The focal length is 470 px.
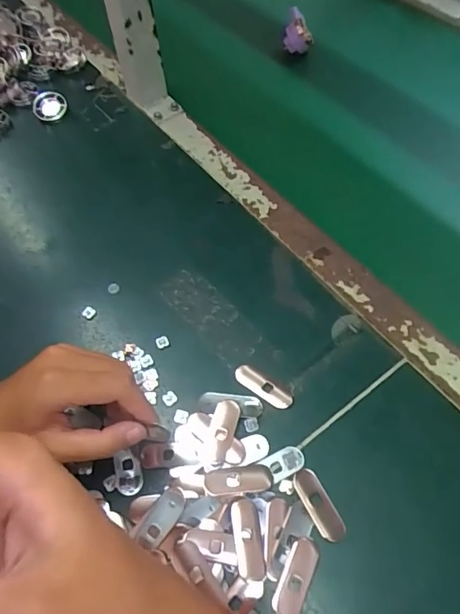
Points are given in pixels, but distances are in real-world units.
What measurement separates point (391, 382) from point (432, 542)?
0.114m

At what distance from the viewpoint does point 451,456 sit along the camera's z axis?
0.339 metres

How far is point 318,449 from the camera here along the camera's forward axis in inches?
13.74

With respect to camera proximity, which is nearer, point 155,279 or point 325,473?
point 325,473

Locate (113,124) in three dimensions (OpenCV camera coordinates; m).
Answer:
(-0.136, -0.214, 0.548)

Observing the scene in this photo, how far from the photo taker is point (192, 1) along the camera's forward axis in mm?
665

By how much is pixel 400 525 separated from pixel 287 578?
0.085 metres

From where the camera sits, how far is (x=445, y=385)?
0.371 meters

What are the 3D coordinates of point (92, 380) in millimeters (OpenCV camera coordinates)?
(-84, 45, 285)

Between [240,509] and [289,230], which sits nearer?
[240,509]

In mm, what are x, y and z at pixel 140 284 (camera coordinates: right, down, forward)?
(-84, -21, 437)

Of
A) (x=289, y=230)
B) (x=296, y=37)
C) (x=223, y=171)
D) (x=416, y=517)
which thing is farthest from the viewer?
(x=296, y=37)

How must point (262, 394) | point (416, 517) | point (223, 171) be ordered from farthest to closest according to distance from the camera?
1. point (223, 171)
2. point (262, 394)
3. point (416, 517)

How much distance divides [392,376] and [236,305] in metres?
0.144

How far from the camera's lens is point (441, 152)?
0.545 meters

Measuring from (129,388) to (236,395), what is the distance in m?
0.111

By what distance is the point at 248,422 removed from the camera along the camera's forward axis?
1.179ft

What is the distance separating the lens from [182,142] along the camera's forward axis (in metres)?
0.530

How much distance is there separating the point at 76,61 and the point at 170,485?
21.09 inches

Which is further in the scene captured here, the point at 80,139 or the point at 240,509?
the point at 80,139

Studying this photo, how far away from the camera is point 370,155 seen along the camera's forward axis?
54.9cm

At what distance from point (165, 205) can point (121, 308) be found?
133 millimetres

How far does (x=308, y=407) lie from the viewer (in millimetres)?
369
